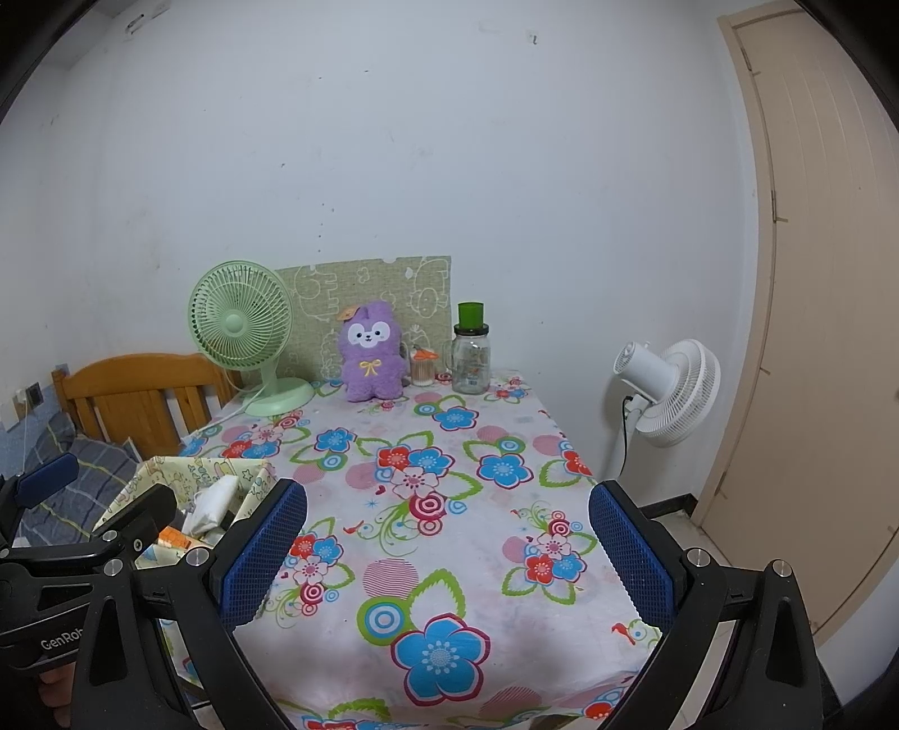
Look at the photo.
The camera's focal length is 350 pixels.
Estimate the offset from the camera to the green lid in mm, expressed along x forward, y right, z up.
[668, 46, 146]
Report the vector from the camera to the purple plush toy as three numbers in mm, with axes x forward, y right, z up.
[706, -159, 97]
